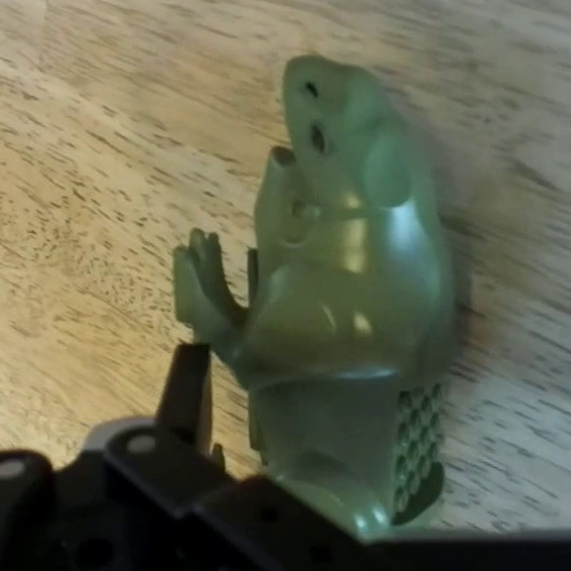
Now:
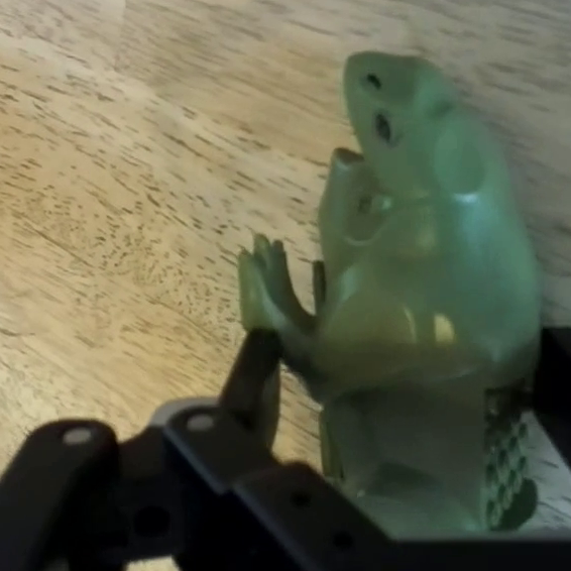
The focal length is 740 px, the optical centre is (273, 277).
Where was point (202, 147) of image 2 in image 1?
[121, 144]
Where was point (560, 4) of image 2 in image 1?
[431, 12]
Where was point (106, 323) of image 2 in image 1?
[40, 313]
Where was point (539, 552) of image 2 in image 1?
on the gripper
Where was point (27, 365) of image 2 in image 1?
out of view
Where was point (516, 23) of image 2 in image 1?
[394, 29]
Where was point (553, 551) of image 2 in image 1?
on the gripper
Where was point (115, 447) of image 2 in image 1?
on the gripper
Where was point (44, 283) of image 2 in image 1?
out of view
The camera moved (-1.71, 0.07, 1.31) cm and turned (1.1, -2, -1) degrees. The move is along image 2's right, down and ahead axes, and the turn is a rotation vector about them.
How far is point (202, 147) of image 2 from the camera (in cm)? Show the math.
Match in image 1: (121, 144)
Lens distortion: small
Corrected for the turn = (121, 144) rotated by (-1.1, 2, 1) degrees = (150, 157)
Disparity in x = 150 − 202 = -52 px
Pixels from centre = 150 − 273 = -123 px
Depth = (focal length × move right − pixels from centre × move ahead) / disparity = (740 × (-1.71) − (-123) × 1.31) / (-52) = (-1265.4 − (-161.13)) / (-52) = -1104.27 / (-52) = 21.2 cm
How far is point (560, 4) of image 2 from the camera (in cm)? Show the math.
Match in image 1: (431, 12)
Lens distortion: small
Corrected for the turn = (431, 12) rotated by (-1.1, 2, 1) degrees = (462, 29)
Disparity in x = 462 − 560 = -98 px
Pixels from centre = 462 − 273 = 189 px
Depth = (focal length × move right − pixels from centre × move ahead) / disparity = (740 × (-1.71) − 189 × 1.31) / (-98) = (-1265.4 − 247.59) / (-98) = -1512.99 / (-98) = 15.4 cm
